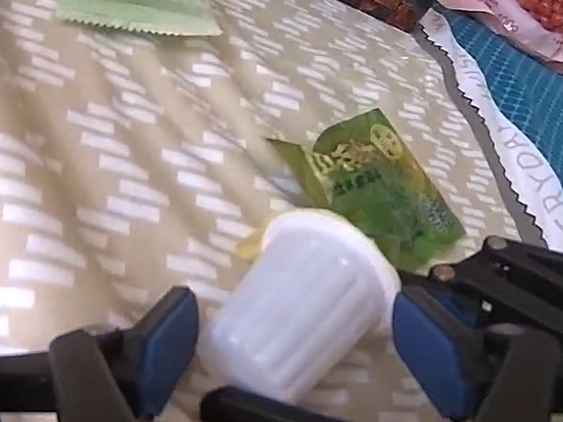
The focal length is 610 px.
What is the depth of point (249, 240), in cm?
19.2
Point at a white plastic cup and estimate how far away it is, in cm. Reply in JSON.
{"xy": [300, 317], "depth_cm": 14.9}
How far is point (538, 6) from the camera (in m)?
0.536
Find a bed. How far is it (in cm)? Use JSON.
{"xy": [128, 129], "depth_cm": 19.2}
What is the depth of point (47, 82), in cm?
18.4
